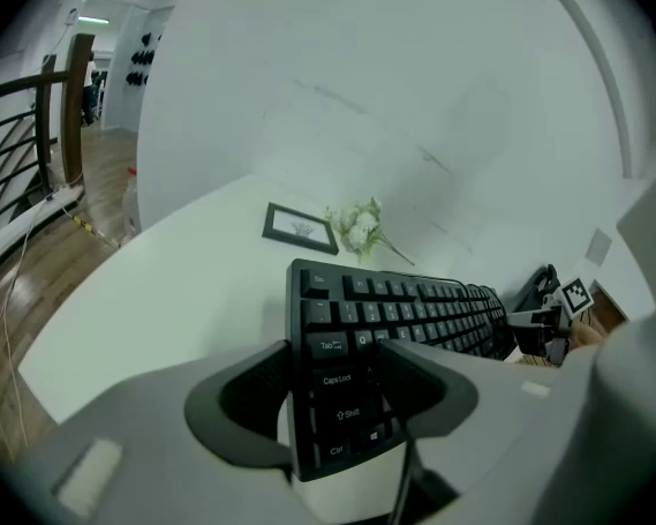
How far do you reckon pixel (259, 210) is from pixel (238, 166), in m? No need to be exact.
0.25 m
What depth does the camera see pixel (292, 103) at, in m? No need to be exact.
0.35 m
Please compute the straight-line distance between pixel (194, 282) and pixel (454, 165). In m, please. No need to be exact.
0.65 m
how far is pixel (468, 254) from pixel (345, 271) in real life
In m, please. No need to be exact.
0.70 m
Guess how far pixel (259, 210) is from the lens. In m, please. No need to be exact.
0.34 m
